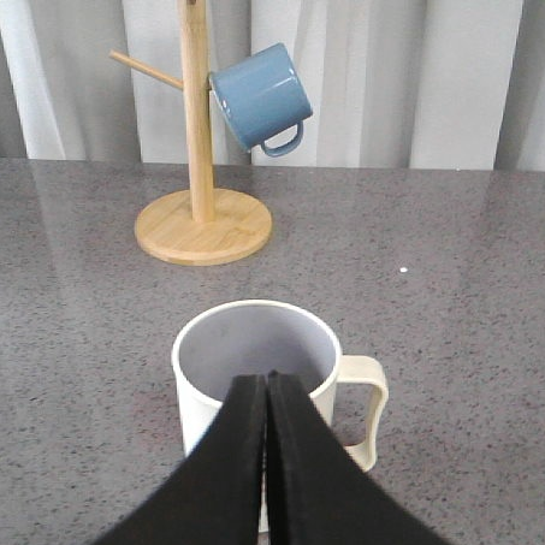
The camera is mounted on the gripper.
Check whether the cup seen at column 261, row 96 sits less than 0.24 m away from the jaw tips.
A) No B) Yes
A

